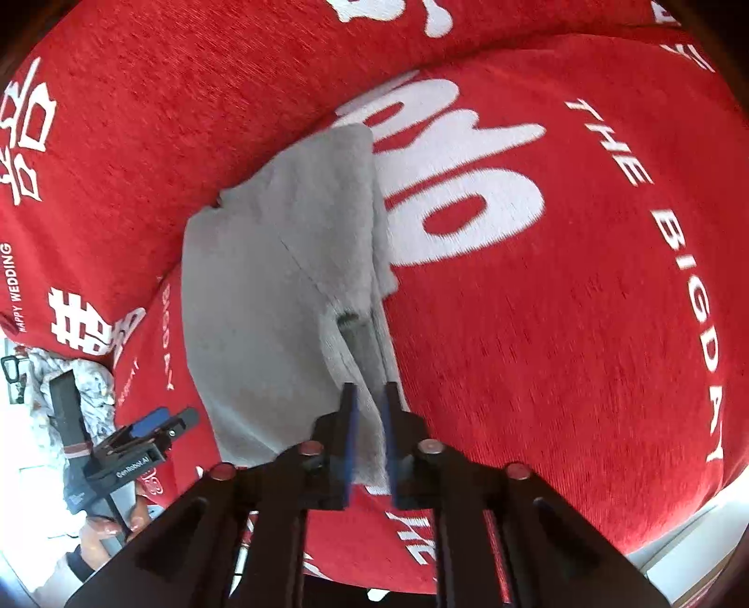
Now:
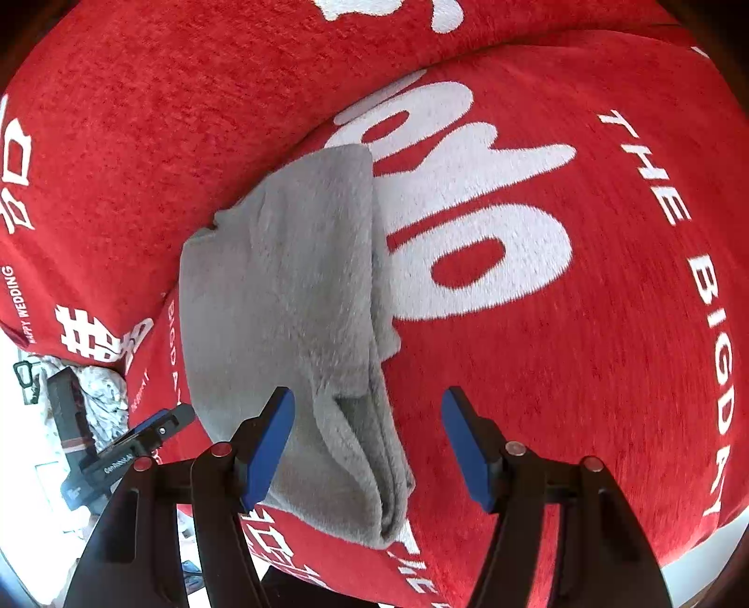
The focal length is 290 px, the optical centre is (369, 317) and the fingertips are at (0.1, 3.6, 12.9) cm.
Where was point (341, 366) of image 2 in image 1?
[347, 288]
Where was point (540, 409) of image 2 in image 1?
[529, 335]
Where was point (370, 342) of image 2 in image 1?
[372, 275]
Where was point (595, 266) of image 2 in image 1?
[566, 214]
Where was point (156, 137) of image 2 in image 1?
[180, 110]
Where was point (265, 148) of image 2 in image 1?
[276, 129]
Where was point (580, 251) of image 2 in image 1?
[552, 203]
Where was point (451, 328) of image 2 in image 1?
[442, 268]
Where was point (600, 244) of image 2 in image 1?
[570, 197]
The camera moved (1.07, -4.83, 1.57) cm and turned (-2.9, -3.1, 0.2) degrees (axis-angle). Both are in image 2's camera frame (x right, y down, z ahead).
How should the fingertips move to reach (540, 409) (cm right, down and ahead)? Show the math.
In image 1: (529, 335)
Lens distortion: too large to triangulate
Depth by eye: about 13.5 cm
Right of the camera: about 9.5 cm
Down from the camera: about 5.1 cm
From the fingertips = (right, down, depth) - fingertips = (9.5, 5.1, 13.5) - (0.1, 3.6, 12.9) = (9.4, 1.5, 0.6) cm
Would closing now pinch that exact spot? no
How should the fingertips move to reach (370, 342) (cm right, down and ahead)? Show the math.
In image 1: (372, 275)
Lens distortion: small
With the camera's turn undone = (372, 275) rotated by (2.9, 3.1, -0.2) degrees = (388, 260)
Shift in y = 260 - 342 = -82 px
Pixels from centre = 260 - 317 = -57 px
Depth = (focal length * move down - pixels from centre * move ahead) / shift = (290 * (-4.83) - (-57) * 1.57) / (-82) = (-1400.7 - (-89.49)) / (-82) = -1311.21 / (-82) = 16.0 cm
Right of the camera = (x - centre x) * depth / focal length = (370 - 369) * 16.0 / 290 = 0.1 cm
Down from the camera = (y - centre y) * depth / focal length = (342 - 317) * 16.0 / 290 = 1.4 cm
From the fingertips = (right, down, depth) - fingertips = (0.1, 1.4, 16.0) - (0.1, 3.6, 12.9) = (0.0, -2.2, 3.1) cm
Would closing now pinch that exact spot? no
